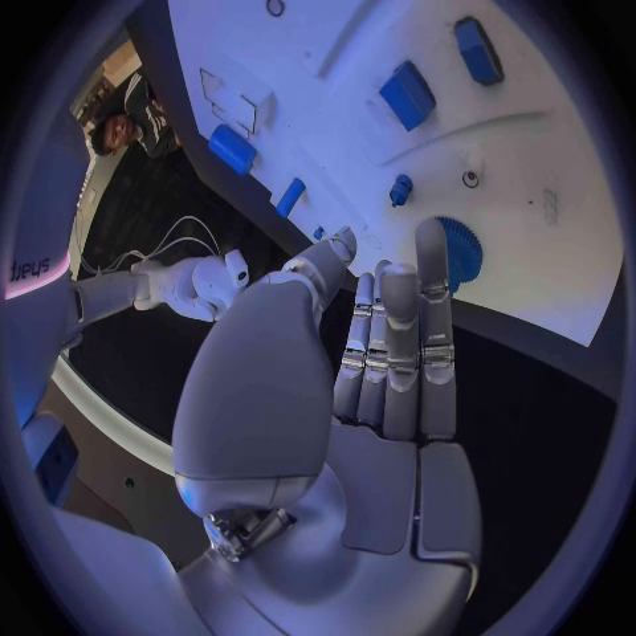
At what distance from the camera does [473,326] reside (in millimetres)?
196

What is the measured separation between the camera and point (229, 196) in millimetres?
464

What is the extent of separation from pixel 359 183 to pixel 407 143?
0.070 m

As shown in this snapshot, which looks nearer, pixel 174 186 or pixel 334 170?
pixel 334 170

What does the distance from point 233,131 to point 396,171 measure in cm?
19.9

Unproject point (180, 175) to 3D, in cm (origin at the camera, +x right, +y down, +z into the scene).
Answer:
(-86.1, -70.9, 77.9)

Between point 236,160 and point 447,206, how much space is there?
0.230 m

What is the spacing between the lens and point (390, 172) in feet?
0.376

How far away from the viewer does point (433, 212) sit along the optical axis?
0.380 ft

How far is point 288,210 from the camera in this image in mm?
180

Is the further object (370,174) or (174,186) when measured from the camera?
(174,186)

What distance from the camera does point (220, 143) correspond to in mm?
162

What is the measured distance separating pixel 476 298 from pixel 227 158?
32.7 cm

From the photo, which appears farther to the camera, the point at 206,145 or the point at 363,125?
the point at 206,145

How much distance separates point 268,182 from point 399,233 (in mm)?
207

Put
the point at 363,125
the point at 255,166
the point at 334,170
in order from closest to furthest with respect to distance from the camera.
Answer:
the point at 363,125, the point at 334,170, the point at 255,166

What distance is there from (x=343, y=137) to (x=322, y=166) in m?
0.047

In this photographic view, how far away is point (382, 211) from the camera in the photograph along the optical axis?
6.20 inches

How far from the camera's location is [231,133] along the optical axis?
0.162m

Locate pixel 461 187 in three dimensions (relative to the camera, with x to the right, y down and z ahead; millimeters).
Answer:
(90, -67, 82)

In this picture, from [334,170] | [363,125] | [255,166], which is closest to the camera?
[363,125]

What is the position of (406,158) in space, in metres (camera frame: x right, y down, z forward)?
(0.058, -0.086, 0.095)

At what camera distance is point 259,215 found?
459 millimetres
